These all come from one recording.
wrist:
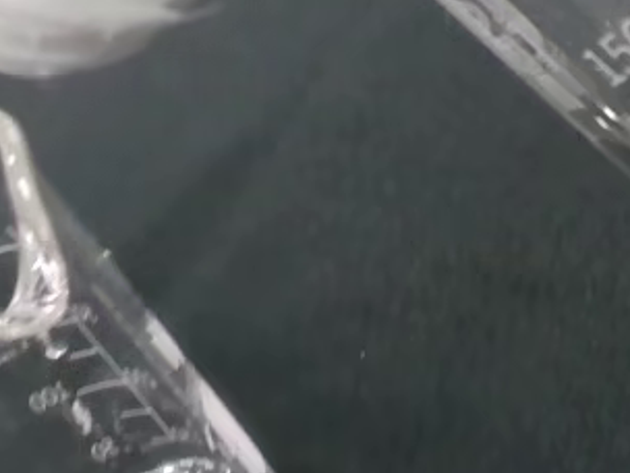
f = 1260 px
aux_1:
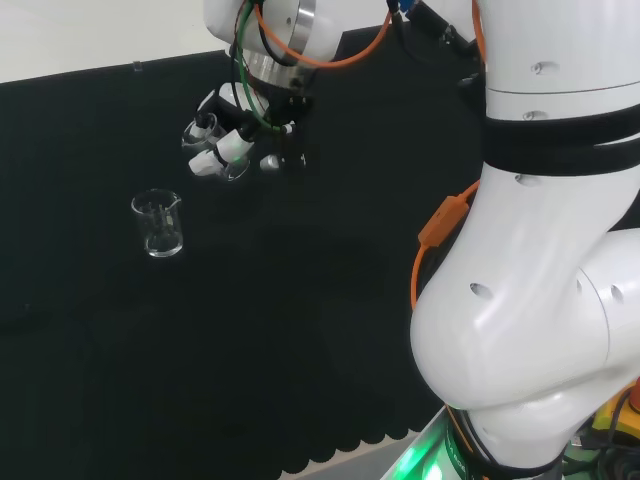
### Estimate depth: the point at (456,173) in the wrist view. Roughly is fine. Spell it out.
Thirty-one centimetres

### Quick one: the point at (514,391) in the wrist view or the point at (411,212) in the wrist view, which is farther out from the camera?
The point at (411,212) in the wrist view

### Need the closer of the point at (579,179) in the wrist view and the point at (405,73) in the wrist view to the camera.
The point at (579,179) in the wrist view

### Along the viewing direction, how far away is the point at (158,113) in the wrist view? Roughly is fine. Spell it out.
Forty centimetres

